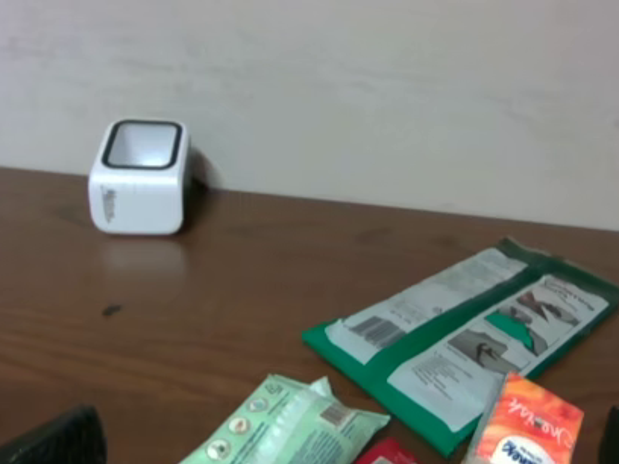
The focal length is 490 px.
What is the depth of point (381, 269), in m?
0.486
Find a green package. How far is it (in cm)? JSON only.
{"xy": [493, 317], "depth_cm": 40.1}
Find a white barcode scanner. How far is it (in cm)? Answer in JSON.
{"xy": [135, 181], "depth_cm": 47.7}
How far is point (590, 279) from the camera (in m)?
0.485
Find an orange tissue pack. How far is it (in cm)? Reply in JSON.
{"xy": [521, 449], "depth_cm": 26.6}
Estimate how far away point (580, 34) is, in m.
0.515
